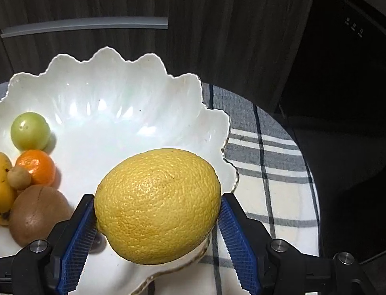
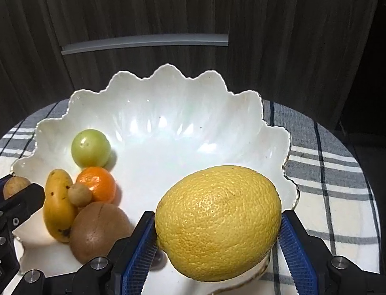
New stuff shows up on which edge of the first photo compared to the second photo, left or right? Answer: right
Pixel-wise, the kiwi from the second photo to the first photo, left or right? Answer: left
